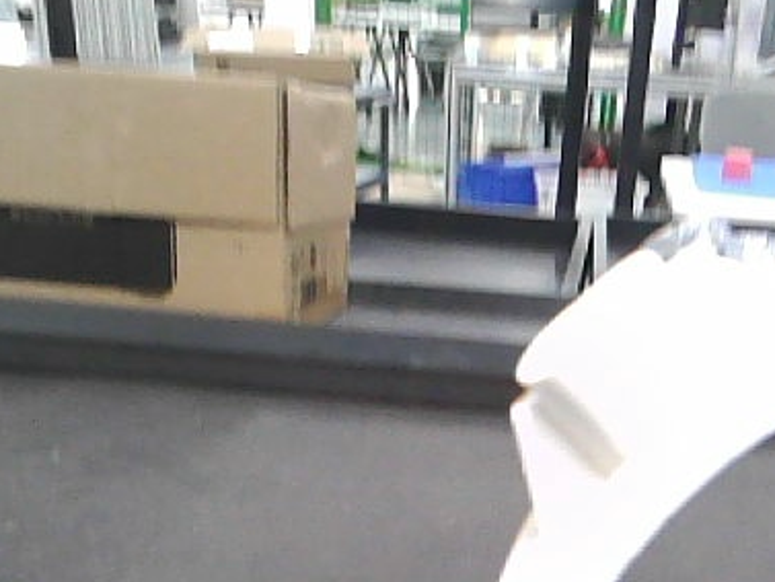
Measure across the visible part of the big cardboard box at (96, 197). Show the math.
Actual size ≈ 20.9 cm
Edge pixels: (90, 300), (104, 72)
Size in the image = √((104 - 90)² + (300 - 72)²) = 228 px
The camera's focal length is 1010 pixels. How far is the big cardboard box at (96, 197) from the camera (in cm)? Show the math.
Depth = focal length × actual size / size in the image = 1010 × 20.9 / 228 = 92.6 cm
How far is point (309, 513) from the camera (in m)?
0.798
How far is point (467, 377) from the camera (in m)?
0.971
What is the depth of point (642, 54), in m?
1.864
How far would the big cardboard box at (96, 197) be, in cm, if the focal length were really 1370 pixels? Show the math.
Depth = focal length × actual size / size in the image = 1370 × 20.9 / 228 = 125.6 cm
